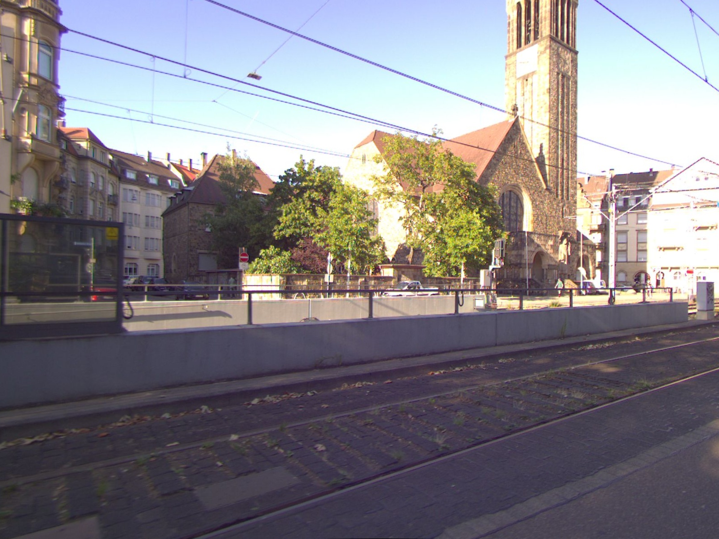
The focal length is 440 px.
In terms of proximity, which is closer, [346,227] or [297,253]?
[346,227]

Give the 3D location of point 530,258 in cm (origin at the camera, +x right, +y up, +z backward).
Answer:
(1927, 123, -4894)

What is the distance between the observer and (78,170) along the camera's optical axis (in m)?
60.3

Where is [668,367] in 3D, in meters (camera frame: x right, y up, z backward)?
(4.91, -1.49, -6.76)

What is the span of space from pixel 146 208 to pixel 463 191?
55828 millimetres

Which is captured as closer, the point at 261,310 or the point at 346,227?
the point at 261,310

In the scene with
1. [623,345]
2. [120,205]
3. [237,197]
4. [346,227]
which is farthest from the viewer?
[120,205]

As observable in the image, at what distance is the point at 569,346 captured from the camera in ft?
28.4

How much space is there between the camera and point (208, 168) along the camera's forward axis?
53.4 m

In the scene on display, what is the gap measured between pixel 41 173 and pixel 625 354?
32.1m

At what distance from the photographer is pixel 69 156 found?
59163 mm

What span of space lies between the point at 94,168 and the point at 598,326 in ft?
223

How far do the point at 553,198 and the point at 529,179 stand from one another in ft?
19.3

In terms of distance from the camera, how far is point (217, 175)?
47714mm

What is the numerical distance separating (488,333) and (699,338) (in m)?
5.38

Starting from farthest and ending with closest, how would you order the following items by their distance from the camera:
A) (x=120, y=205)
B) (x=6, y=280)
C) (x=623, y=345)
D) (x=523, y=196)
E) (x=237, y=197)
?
(x=120, y=205) > (x=523, y=196) > (x=237, y=197) > (x=623, y=345) > (x=6, y=280)

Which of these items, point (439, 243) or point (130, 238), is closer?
point (439, 243)

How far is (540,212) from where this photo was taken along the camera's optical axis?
5626 cm

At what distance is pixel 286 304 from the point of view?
14.8 m

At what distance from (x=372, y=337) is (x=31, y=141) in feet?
92.6

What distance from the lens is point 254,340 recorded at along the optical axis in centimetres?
591

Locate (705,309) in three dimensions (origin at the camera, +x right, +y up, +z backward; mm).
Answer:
(12398, -1366, -15207)

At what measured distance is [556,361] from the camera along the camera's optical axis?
22.8ft
